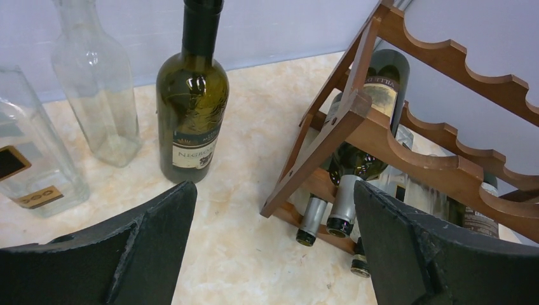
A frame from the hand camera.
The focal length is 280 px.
Prompt: Does the part of the wine rack at (452, 174) fall inside the right half of the frame?
Response: yes

Prompt: Would turning the camera left reduce the error in centring the wine rack at (452, 174)?
Response: no

Prompt: To get farther from the wine bottle at (191, 84), which way should the gripper slide sideways in the camera's view, right or left?
Response: right

Prompt: Is the gripper's left side, from the camera's view, the side facing the wine bottle at (191, 84)?
Response: yes

